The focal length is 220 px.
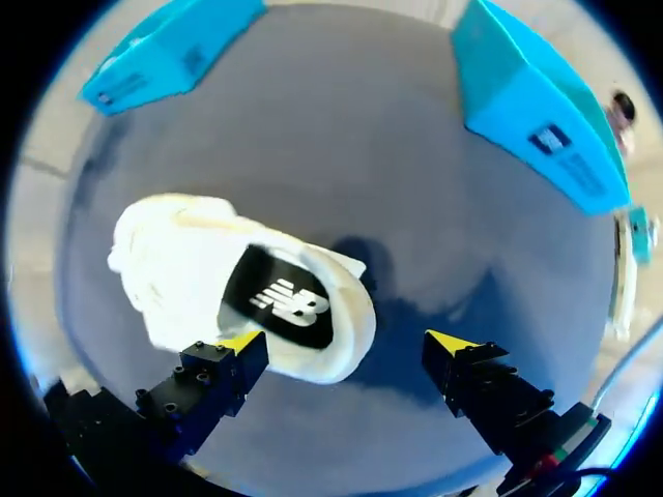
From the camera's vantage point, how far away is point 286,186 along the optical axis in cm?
20.5

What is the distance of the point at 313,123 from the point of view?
8.23 inches

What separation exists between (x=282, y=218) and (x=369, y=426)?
25.5cm

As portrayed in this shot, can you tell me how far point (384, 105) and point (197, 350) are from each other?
284 millimetres

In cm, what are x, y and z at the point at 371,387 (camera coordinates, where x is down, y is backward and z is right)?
(14.3, -20.3, 2.7)

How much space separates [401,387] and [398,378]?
1.4cm

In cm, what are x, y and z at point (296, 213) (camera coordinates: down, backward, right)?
(-3.9, -20.5, -4.7)

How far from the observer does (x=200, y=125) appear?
20.2 centimetres

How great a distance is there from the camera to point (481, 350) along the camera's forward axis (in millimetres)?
74

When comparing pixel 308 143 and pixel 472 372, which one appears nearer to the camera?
pixel 472 372

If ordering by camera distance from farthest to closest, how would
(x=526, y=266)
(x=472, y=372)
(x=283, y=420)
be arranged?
(x=526, y=266)
(x=283, y=420)
(x=472, y=372)

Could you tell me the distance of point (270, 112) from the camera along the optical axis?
0.679ft

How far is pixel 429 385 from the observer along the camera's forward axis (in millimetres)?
206

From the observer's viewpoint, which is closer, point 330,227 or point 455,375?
point 455,375

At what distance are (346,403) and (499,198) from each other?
1.001 feet

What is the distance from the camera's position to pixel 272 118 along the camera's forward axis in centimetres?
20.7

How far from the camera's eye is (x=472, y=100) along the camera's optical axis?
194 mm

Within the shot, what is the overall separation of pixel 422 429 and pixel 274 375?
20.1cm

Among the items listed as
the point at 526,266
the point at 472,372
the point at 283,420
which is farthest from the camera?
the point at 526,266

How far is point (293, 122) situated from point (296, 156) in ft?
0.155

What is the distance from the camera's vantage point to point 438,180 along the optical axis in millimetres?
214

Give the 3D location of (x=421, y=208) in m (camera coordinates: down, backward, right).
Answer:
(-0.047, -0.212, 0.077)

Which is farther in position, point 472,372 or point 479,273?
point 479,273
